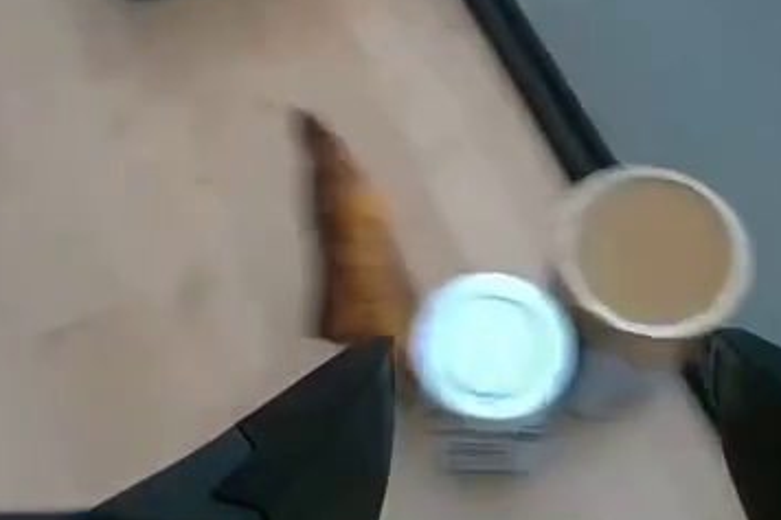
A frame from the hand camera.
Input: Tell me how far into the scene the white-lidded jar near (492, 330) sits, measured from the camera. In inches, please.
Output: 8.1 in
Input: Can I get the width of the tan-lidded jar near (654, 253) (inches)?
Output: 2.2 in
